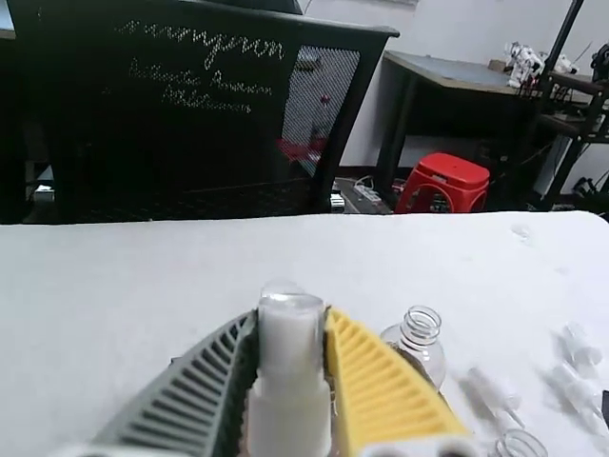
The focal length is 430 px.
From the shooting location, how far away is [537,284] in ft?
1.499

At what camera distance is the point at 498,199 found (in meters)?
2.032

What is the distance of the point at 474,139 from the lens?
8.112 ft

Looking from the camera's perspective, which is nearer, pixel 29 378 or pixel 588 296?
pixel 29 378

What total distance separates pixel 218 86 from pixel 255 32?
91 mm

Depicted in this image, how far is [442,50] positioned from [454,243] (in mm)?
2062

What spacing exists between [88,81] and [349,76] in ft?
1.257

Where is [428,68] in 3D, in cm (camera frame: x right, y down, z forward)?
(57.2, -74.8, 198.6)

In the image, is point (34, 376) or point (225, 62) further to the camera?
point (225, 62)

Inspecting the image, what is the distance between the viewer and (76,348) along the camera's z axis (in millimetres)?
310

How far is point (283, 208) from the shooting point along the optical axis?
2.679 feet

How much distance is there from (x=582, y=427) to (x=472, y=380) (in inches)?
3.21

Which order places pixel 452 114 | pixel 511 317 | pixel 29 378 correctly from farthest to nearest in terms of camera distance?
1. pixel 452 114
2. pixel 511 317
3. pixel 29 378

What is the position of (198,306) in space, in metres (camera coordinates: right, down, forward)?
(-0.090, 0.064, 0.363)

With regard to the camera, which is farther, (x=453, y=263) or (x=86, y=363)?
(x=453, y=263)

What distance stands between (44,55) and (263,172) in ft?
1.152

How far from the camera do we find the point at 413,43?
2.212 meters

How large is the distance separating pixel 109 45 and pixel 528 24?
2384 millimetres

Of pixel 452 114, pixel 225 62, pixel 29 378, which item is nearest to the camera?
pixel 29 378

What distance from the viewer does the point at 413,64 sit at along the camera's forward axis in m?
2.017

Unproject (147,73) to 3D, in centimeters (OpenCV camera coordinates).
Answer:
(-21.5, -21.4, 59.0)

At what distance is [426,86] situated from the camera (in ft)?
7.465

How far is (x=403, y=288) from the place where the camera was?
0.429 meters
